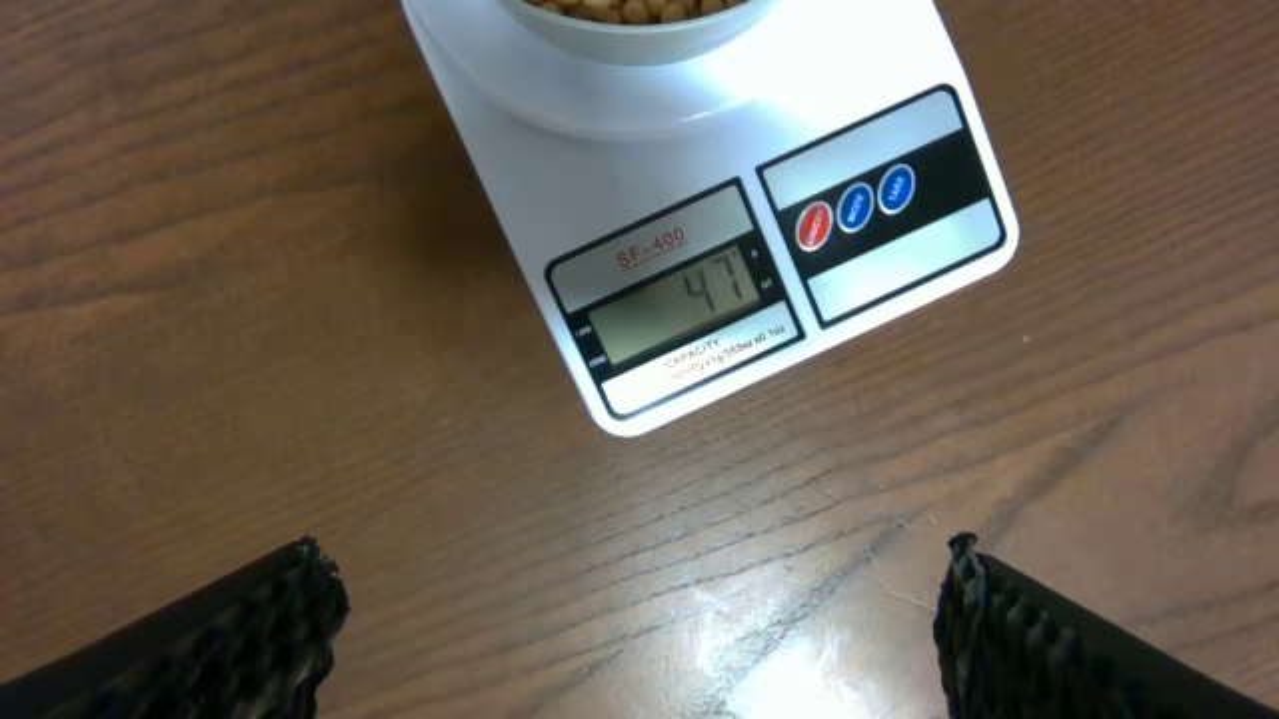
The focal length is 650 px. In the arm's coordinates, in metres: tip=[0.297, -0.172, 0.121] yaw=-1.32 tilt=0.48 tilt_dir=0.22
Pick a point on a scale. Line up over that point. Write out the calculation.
Scale: at (878, 80)
Where the gripper would land: (635, 466)
Gap right in the picture ≈ 0.074 m
Gap up in the picture ≈ 0.124 m
Picture right, in the arm's axes = (cos(yaw), sin(yaw)) = (cos(-1.32), sin(-1.32)) = (0.248, -0.969)
Picture up, in the arm's axes = (-sin(yaw), cos(yaw)) = (0.969, 0.248)
Move = gap right × picture right + gap up × picture up = 0.074 × (0.248, -0.969) + 0.124 × (0.969, 0.248) = (0.139, -0.041) m
Target = tip + move = (0.297, -0.172) + (0.139, -0.041) = (0.436, -0.213) m
Length of the move = √(0.139² + (-0.041)²) = 0.145 m
Lined up before the move (within 0.02 m)? 0.145 ≥ 0.02, so no
